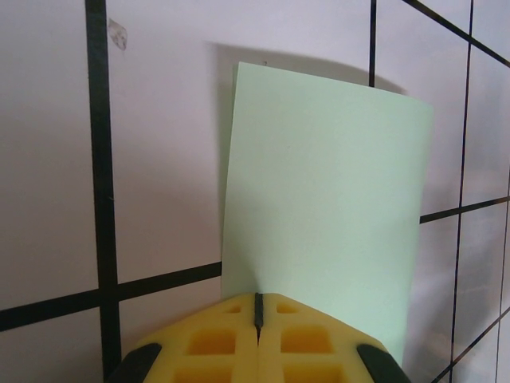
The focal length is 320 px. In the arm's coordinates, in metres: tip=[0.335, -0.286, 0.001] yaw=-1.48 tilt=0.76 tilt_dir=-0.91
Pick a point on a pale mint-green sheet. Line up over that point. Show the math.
Pale mint-green sheet: pixel (330, 153)
Spot straight below the gripper: (255, 306)
Offset right in the image ≈ 0.031 m
Offset up in the image ≈ 0.046 m
Image right, in the arm's axes = (cos(yaw), sin(yaw)) = (cos(-1.48), sin(-1.48)) = (0.091, -0.996)
Image up, in the arm's axes = (-sin(yaw), cos(yaw)) = (0.996, 0.091)
Move = offset right × image right + offset up × image up = 0.031 × (0.091, -0.996) + 0.046 × (0.996, 0.091) = (0.049, -0.027) m
New position = tip + move = (0.335, -0.286) + (0.049, -0.027) = (0.384, -0.313) m
Distance to move = √(0.049² + (-0.027)²) = 0.056 m
Already lined up (within 0.02 m)? 0.056 ≥ 0.02, so no
